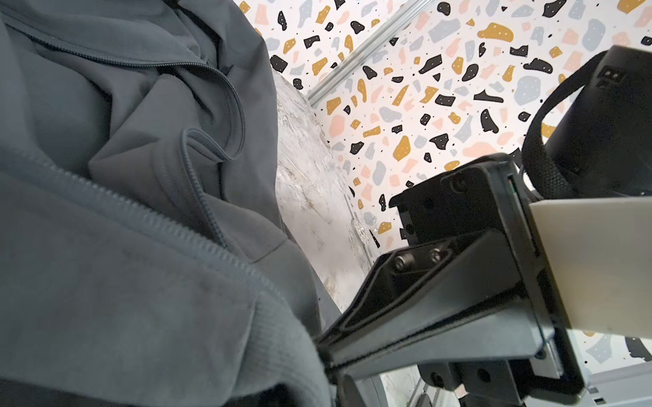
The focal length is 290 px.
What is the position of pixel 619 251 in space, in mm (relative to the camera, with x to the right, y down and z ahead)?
(95, 15, 100)

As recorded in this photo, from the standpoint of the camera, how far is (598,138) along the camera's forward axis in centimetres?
15.2

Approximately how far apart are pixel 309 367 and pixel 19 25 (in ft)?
0.86

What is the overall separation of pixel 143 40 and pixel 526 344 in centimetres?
31.1

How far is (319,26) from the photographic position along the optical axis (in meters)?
0.74

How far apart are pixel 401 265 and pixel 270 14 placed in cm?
68.3

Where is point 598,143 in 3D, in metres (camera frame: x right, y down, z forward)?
(0.131, -0.026, 0.152)

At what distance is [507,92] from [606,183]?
2.239ft

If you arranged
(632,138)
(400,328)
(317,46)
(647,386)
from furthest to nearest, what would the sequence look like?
(317,46)
(647,386)
(632,138)
(400,328)

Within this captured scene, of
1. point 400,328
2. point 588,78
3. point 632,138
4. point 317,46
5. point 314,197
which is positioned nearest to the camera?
point 400,328

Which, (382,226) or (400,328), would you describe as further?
(382,226)

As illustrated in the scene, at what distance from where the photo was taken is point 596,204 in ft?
0.34

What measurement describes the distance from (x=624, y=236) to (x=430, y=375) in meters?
0.10

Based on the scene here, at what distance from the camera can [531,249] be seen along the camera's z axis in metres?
0.12

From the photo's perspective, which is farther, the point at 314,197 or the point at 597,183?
the point at 314,197

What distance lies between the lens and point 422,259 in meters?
0.14

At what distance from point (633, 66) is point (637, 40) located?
2.440ft

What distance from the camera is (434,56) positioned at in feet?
2.61

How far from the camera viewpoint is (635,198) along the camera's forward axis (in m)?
0.10

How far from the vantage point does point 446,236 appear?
141 mm

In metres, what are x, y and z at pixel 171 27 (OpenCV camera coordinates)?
(-0.156, -0.164, 0.299)

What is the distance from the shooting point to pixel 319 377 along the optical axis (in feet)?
0.24

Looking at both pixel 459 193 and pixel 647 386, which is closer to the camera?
pixel 459 193
